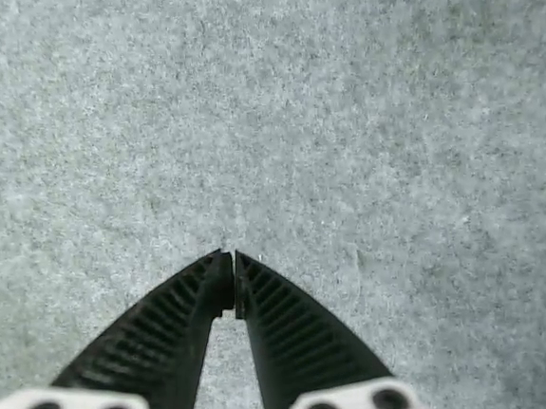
Query: Roughly how far is the spot at <264, 327> from the spot at <480, 404> in the actual scene?
a. 20.1 centimetres
b. 5.9 centimetres
c. 8.9 centimetres
d. 13.3 centimetres
Result: a. 20.1 centimetres
Query: Could you check which is nearer to the camera, the spot at <264, 327> or the spot at <42, 228>?
a. the spot at <42, 228>
b. the spot at <264, 327>
Result: b. the spot at <264, 327>
Query: Camera-wise, the spot at <480, 404> or the spot at <194, 306>, which is closer?
a. the spot at <194, 306>
b. the spot at <480, 404>
Result: a. the spot at <194, 306>
Query: Estimate depth: the spot at <169, 67>.
a. 232.9 centimetres
b. 49.5 centimetres
c. 22.8 centimetres
d. 107.4 centimetres
Result: c. 22.8 centimetres
Query: Is the spot at <29, 124> nearer to the point the photo was taken from than the spot at <529, 188>?
a. Yes
b. No
Result: b. No
